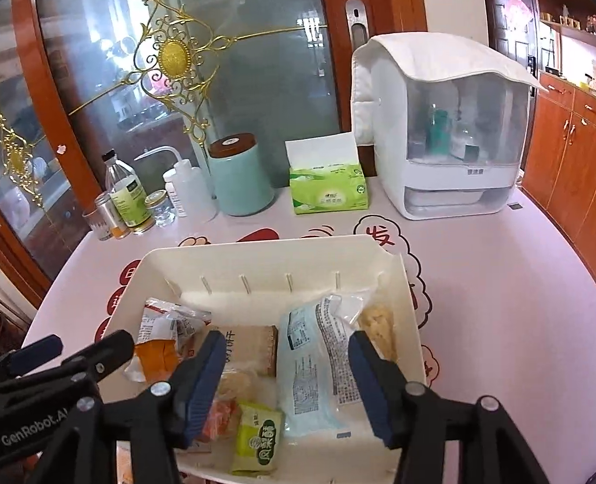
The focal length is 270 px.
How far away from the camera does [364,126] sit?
0.446m

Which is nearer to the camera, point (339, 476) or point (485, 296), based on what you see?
point (339, 476)

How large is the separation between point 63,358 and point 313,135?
0.647m

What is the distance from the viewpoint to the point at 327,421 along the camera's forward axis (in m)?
0.184

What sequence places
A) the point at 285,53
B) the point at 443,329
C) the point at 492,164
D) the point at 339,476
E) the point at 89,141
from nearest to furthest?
the point at 339,476 < the point at 443,329 < the point at 492,164 < the point at 285,53 < the point at 89,141

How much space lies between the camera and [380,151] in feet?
1.423

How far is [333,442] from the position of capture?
0.655 feet

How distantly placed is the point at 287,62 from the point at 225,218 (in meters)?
0.330

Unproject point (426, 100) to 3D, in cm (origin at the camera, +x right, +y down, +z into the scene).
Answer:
(17.4, -19.6, 29.9)

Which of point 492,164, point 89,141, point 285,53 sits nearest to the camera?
point 492,164

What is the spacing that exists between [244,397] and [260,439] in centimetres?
4.5

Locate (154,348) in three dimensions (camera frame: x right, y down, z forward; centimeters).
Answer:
(-13.9, 10.1, 21.9)

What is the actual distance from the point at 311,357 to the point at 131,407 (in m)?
0.186

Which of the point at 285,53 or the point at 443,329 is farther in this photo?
the point at 285,53

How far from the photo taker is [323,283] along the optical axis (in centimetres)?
33.2

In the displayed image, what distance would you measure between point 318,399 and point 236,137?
43.3cm

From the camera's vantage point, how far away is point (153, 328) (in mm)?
251

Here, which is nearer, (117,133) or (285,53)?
(285,53)

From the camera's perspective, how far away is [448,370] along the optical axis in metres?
0.234

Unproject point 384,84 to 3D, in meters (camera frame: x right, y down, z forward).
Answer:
(0.127, -0.233, 0.332)

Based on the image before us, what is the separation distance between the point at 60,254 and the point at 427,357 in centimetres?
156.4

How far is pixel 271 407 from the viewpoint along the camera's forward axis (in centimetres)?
22.3

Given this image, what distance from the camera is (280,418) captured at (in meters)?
0.209
